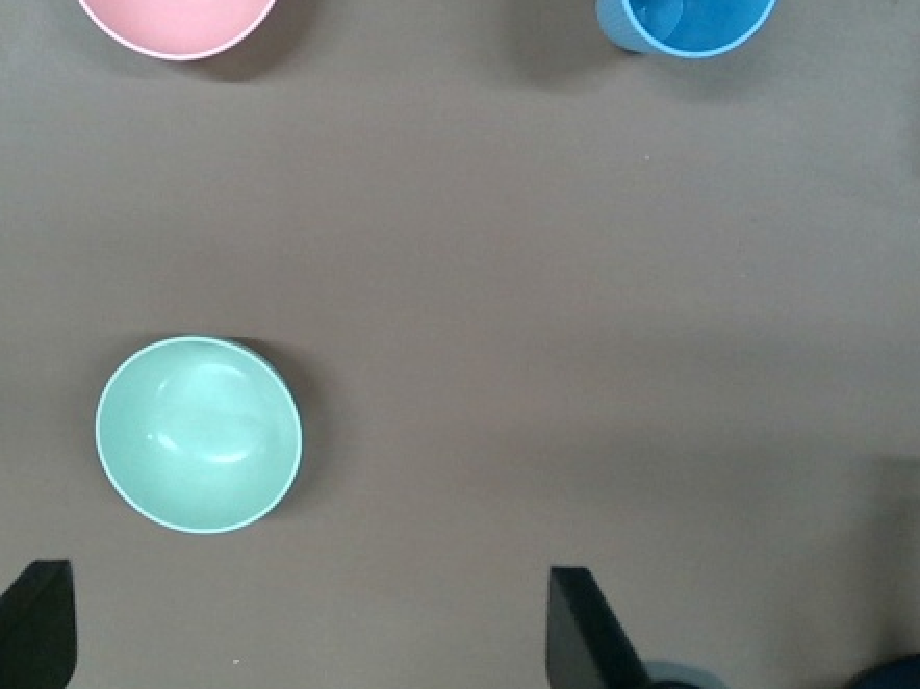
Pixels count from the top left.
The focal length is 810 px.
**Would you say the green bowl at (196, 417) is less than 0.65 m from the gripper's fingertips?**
Yes.

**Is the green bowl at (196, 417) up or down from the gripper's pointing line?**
Down.

